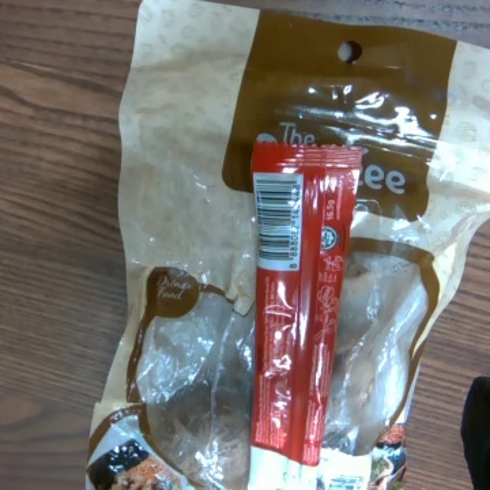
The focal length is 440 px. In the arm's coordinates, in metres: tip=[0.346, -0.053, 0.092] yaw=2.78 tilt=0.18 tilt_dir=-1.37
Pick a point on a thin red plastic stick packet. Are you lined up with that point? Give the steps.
Thin red plastic stick packet: at (306, 176)
Spot straight below the gripper: (238, 280)
Error right in the image ≈ 0.021 m
Error up in the image ≈ 0.040 m
Image right, in the arm's axes = (cos(yaw), sin(yaw)) = (cos(2.78), sin(2.78)) = (-0.935, 0.354)
Image up, in the arm's axes = (-sin(yaw), cos(yaw)) = (-0.354, -0.935)
Move = error right × image right + error up × image up = 0.021 × (-0.935, 0.354) + 0.040 × (-0.354, -0.935) = (-0.034, -0.030) m
Goal = tip + move = (0.346, -0.053) + (-0.034, -0.030) = (0.312, -0.083) m
Length of the move = √((-0.034)² + (-0.030)²) = 0.045 m
Lined up (within 0.02 m)? 0.045 ≥ 0.02, so no
